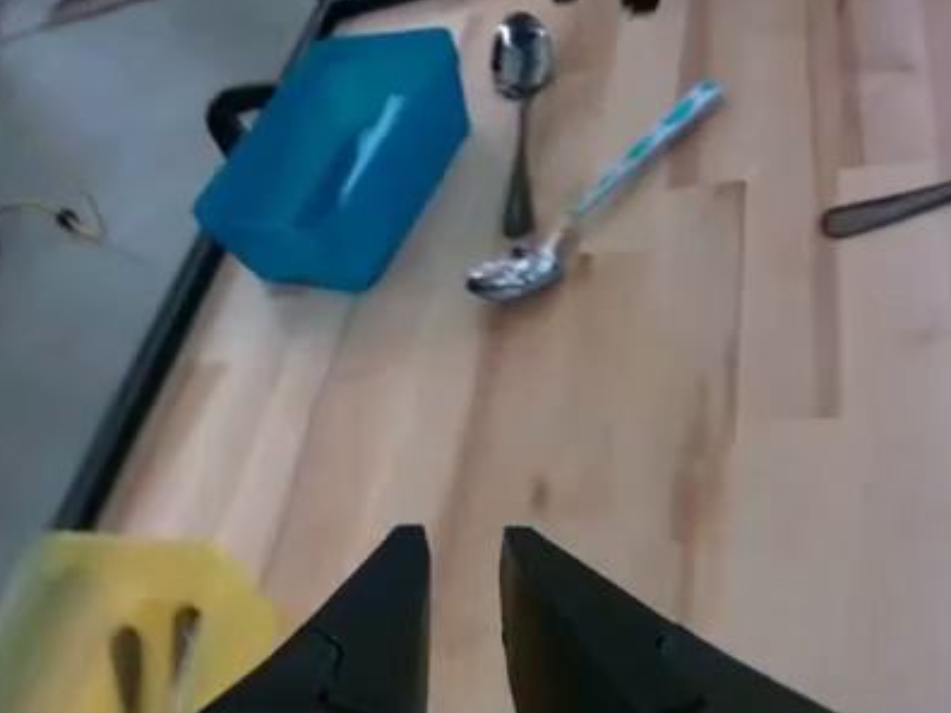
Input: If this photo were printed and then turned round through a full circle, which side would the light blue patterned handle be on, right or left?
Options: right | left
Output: right
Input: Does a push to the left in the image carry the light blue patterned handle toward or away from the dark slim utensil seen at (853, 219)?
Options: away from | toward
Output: away from
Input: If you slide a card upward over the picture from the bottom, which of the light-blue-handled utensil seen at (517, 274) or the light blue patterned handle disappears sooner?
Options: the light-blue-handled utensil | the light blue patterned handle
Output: the light-blue-handled utensil
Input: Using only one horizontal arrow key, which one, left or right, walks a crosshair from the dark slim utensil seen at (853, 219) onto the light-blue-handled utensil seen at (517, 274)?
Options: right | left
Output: left
